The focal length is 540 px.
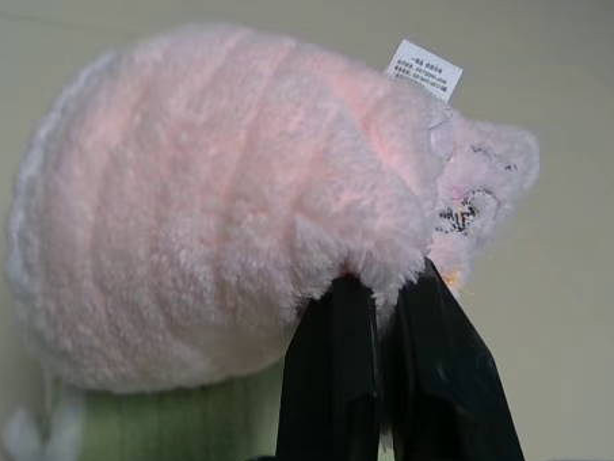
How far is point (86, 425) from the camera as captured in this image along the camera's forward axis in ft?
0.46

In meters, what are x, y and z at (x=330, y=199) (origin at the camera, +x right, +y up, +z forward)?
(0.004, 0.006, 0.096)

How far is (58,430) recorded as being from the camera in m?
0.14

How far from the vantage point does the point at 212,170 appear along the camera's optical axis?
0.344ft

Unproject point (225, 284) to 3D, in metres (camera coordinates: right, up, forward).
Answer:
(-0.015, -0.010, 0.102)

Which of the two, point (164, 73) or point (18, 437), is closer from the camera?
point (164, 73)

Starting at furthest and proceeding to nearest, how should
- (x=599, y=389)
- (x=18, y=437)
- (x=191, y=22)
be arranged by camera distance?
(x=191, y=22), (x=599, y=389), (x=18, y=437)

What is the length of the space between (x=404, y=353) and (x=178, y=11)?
0.40m

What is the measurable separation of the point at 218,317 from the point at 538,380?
9.03 inches

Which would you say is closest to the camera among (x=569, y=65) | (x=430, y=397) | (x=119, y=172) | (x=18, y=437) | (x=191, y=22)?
(x=430, y=397)

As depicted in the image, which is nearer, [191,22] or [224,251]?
[224,251]

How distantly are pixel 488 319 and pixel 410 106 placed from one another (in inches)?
8.57

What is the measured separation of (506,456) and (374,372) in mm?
20

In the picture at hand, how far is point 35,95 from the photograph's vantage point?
0.30 meters

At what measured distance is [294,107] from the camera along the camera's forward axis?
0.345ft

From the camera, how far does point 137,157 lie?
10.9cm

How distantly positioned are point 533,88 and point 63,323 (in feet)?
1.79

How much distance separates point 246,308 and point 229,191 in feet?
0.07

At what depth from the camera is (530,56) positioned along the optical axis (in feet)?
1.99

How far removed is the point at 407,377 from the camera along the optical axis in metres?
0.08

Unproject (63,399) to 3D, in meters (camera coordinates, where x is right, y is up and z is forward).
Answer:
(-0.063, -0.044, 0.144)

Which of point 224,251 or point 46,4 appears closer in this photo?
point 224,251

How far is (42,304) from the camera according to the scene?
115 mm
